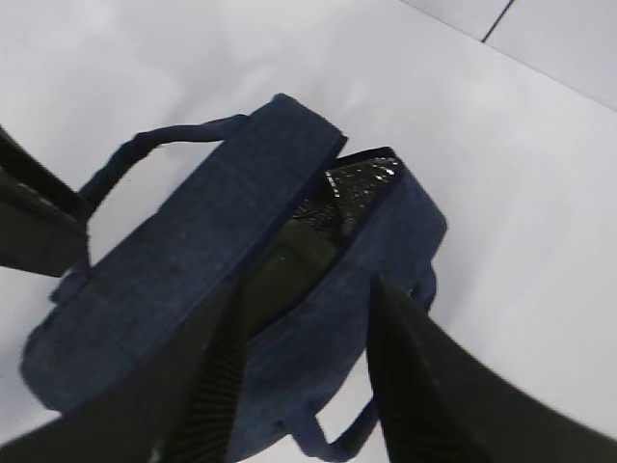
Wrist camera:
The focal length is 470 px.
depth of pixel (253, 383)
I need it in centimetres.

About 24.4 centimetres.

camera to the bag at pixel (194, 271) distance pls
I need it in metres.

About 0.235 metres.

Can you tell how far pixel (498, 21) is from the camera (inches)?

About 19.2 inches.

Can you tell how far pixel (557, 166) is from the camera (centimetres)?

About 48.0 centimetres.

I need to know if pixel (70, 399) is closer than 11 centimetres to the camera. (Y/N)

N.

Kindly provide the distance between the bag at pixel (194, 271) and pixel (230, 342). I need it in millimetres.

About 141 millimetres.

